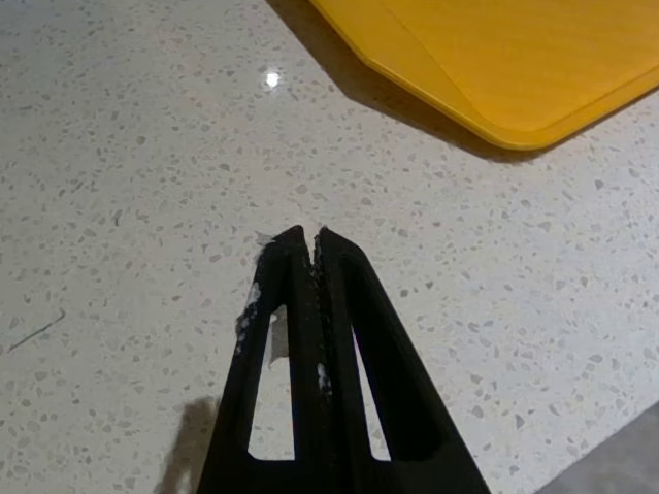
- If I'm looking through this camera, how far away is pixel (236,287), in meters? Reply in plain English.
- Pixel (236,287) appears at a camera distance of 0.279 meters.
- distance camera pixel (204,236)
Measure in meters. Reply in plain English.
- Pixel (204,236) sits 0.290 meters from the camera.
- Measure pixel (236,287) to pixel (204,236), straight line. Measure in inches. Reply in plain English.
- The straight-line distance between pixel (236,287) and pixel (204,236) is 1.1 inches.
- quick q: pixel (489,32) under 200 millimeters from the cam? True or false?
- False.
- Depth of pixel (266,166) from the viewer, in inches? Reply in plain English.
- The depth of pixel (266,166) is 12.2 inches.
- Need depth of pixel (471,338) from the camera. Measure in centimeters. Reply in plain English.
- Pixel (471,338) is at a depth of 27.8 centimeters.
